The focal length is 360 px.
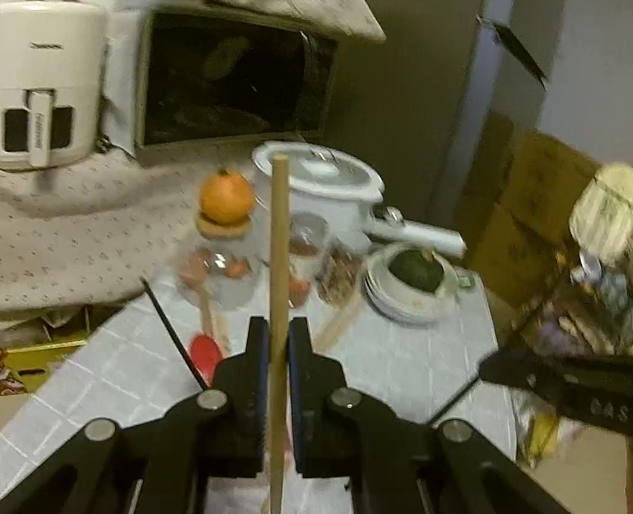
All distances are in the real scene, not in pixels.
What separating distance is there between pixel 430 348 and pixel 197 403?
1.757 feet

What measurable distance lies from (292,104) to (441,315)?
1.666 feet

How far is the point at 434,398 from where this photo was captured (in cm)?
46.7

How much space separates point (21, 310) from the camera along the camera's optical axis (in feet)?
1.610

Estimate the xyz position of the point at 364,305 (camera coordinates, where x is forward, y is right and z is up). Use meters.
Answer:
(0.614, 0.083, -0.083)

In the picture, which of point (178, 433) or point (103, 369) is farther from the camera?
point (103, 369)

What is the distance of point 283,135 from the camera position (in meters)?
0.744

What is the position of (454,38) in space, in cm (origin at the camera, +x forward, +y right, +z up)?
(68.5, 33.6, 49.7)

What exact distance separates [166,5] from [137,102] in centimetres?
16.5

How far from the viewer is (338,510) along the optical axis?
0.310 metres

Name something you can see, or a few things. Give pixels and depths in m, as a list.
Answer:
- microwave (235, 80): 0.580 m
- air fryer (41, 80): 0.377 m
- wooden chopstick (279, 280): 0.125 m
- table (411, 362): 0.521 m

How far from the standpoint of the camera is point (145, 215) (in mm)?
644

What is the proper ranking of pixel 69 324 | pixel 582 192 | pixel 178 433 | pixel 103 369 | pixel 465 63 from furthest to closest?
pixel 582 192 > pixel 465 63 > pixel 69 324 > pixel 103 369 > pixel 178 433

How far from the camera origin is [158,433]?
0.064 meters

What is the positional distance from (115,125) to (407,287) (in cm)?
57.9

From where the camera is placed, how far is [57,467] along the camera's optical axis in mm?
49

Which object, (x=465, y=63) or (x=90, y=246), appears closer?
(x=90, y=246)

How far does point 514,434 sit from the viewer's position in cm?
42.8
